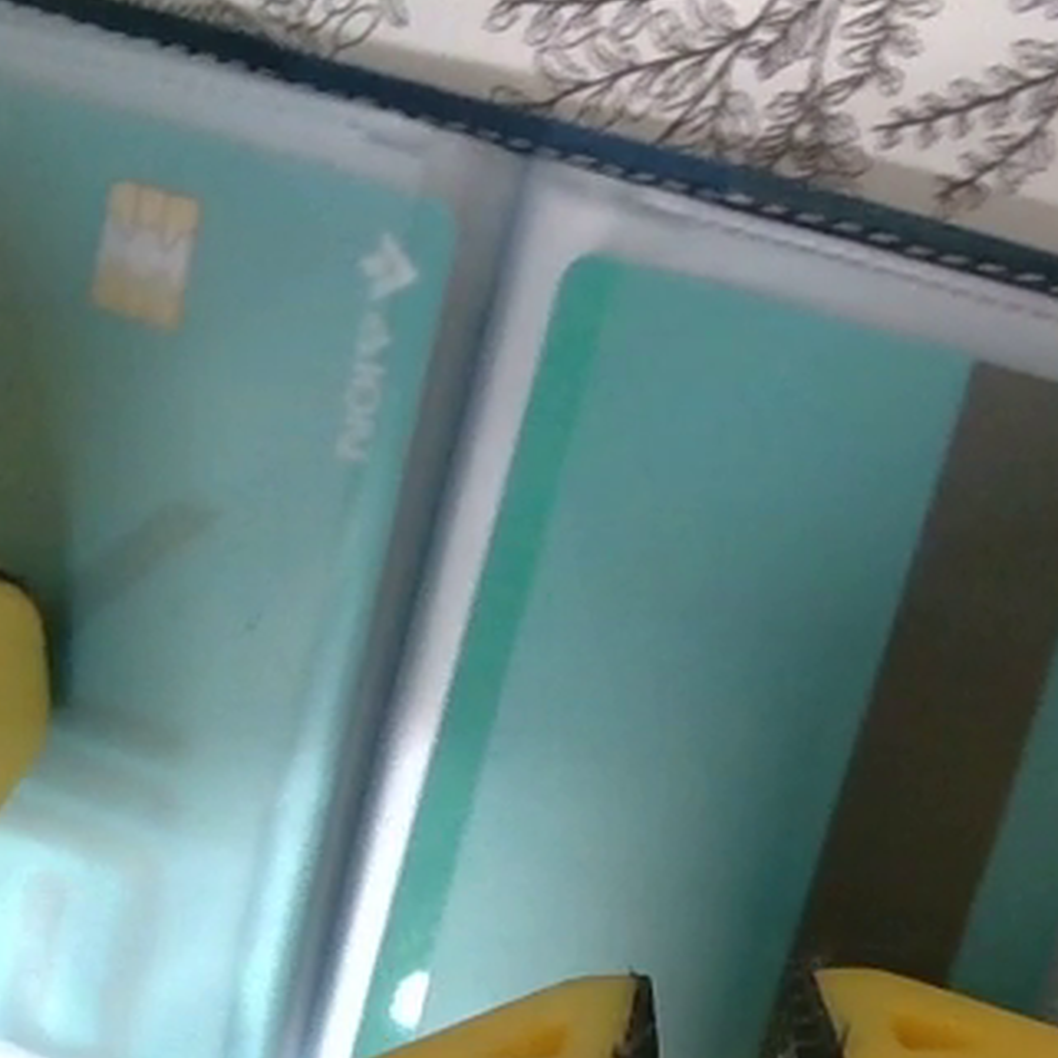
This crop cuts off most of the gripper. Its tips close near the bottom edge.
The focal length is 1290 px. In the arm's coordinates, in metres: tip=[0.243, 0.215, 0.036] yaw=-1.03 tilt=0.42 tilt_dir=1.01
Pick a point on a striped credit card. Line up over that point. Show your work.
Striped credit card: at (739, 641)
Spot straight below the gripper: (762, 954)
Offset right in the image: about -0.002 m
Offset up in the image: about 0.027 m
Image right, in the arm's axes = (cos(yaw), sin(yaw)) = (cos(-1.03), sin(-1.03)) = (0.515, -0.857)
Image up, in the arm's axes = (-sin(yaw), cos(yaw)) = (0.857, 0.515)
Move = offset right * image right + offset up * image up = -0.002 * (0.515, -0.857) + 0.027 * (0.857, 0.515) = (0.022, 0.016) m
New position = tip + move = (0.243, 0.215) + (0.022, 0.016) = (0.265, 0.231) m
Length of the move = sqrt(0.022^2 + 0.016^2) = 0.027 m
Lined up already (within 0.02 m)? 0.027 >= 0.02, so no
